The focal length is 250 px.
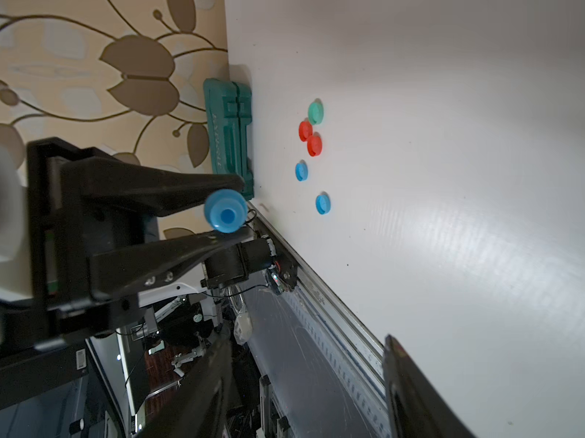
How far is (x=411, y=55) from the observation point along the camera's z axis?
188 mm

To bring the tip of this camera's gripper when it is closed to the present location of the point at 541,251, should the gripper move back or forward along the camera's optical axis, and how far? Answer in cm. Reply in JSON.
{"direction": "forward", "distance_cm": 4.8}

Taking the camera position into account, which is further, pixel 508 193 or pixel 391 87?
pixel 391 87

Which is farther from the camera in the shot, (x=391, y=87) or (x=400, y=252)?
(x=400, y=252)

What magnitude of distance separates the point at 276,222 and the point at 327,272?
0.16 metres

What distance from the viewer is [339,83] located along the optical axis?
261 millimetres

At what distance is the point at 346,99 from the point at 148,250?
8.81 inches

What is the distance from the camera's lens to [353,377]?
0.35 meters

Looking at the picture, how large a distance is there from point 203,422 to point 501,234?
0.20 m

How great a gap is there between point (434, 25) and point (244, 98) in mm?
368

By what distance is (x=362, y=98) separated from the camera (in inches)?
9.39

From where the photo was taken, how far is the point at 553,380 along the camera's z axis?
15.3 centimetres

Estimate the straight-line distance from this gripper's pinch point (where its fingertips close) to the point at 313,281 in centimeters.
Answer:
30.8

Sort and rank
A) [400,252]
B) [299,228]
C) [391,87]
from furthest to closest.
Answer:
[299,228]
[400,252]
[391,87]

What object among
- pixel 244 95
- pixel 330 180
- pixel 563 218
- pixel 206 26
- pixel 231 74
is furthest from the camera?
pixel 206 26

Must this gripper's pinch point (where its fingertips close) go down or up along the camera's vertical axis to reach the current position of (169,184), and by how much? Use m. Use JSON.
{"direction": "up", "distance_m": 0.070}

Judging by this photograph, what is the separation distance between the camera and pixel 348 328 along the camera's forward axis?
0.34m

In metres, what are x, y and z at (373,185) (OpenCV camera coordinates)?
(0.085, -0.032, 0.249)

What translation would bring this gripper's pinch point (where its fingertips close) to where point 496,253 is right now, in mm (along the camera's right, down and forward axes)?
(138, -26, 70)

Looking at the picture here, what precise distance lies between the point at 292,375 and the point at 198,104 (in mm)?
656

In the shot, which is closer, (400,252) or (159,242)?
(159,242)

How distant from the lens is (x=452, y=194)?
0.18 metres

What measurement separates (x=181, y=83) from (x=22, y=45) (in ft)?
0.85

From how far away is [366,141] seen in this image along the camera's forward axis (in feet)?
0.80

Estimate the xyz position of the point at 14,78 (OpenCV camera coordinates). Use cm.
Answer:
(-52.0, -24.7, 48.9)

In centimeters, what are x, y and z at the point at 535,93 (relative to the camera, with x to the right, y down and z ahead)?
(14.0, -6.7, 13.2)

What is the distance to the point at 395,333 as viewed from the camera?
0.869 feet
